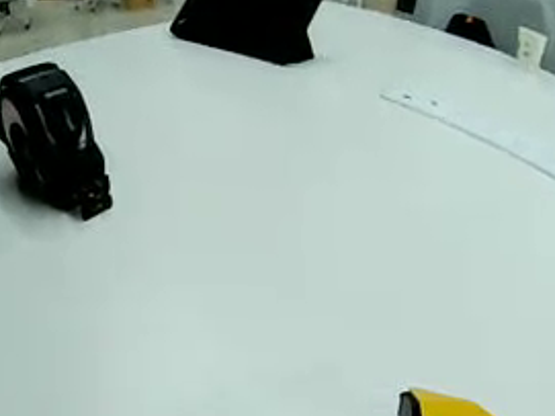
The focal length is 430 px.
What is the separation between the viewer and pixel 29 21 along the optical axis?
3.263m

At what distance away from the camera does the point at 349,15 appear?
885 mm

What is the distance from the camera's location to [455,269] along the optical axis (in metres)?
0.264

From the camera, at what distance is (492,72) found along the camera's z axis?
2.233 ft

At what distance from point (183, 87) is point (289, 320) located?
1.021ft

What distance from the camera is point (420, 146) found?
1.296 ft

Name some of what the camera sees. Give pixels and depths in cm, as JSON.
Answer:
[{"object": "tape measure", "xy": [52, 132], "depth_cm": 23.6}]

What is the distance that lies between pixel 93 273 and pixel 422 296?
0.187m

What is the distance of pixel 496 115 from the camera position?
0.503m

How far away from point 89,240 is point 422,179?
26.0 centimetres

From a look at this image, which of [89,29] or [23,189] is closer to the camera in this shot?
[23,189]

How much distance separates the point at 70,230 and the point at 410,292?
20.7 cm

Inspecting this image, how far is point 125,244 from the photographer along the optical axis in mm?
241

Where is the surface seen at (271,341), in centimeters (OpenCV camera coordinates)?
(-0.1, 6.4, 20.4)

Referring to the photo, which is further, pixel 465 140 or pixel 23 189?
pixel 465 140

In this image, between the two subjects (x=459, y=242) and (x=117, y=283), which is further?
(x=459, y=242)

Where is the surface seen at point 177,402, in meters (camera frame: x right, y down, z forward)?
(-0.038, 0.083, 0.169)

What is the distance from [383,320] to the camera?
0.733 ft
